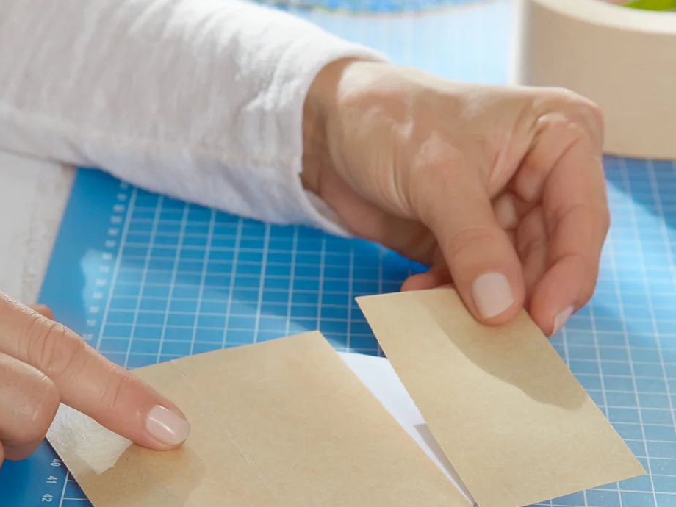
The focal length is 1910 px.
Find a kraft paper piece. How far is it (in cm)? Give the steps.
Pixel: (261, 466)
Endpoints: (70, 470), (436, 466)
Span in pixels = √((436 - 70)² + (470 - 466)²) = 366 px
True span ≈ 10.9 cm
Distance = focal length × true span / span in pixels = 1910 × 10.9 / 366 = 56.9 cm
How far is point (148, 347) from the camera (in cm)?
62.9
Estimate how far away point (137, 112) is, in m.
0.709
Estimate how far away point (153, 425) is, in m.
0.570
